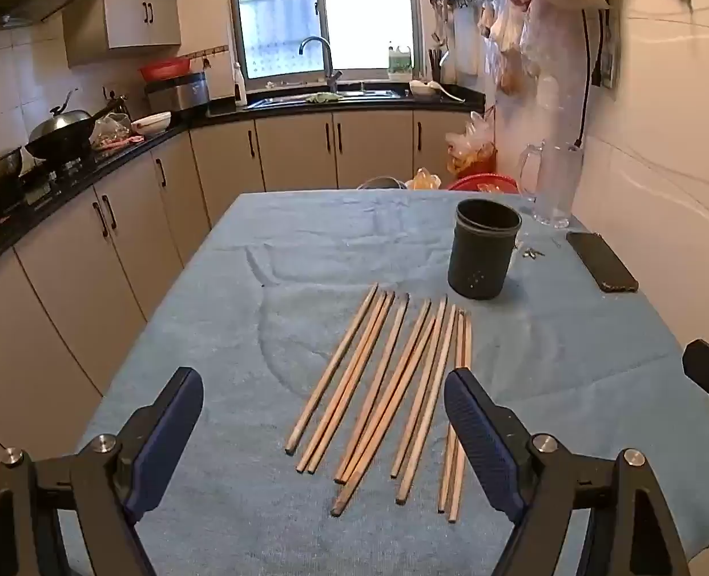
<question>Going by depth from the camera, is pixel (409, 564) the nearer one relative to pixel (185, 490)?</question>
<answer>Yes</answer>
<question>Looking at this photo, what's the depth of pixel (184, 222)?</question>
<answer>1.53 m</answer>
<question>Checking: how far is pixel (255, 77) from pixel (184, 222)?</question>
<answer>1.13 m</answer>
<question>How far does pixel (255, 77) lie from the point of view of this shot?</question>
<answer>1.91 m</answer>
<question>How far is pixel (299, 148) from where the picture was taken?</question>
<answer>1.56 m</answer>
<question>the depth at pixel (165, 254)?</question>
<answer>1.38 m</answer>
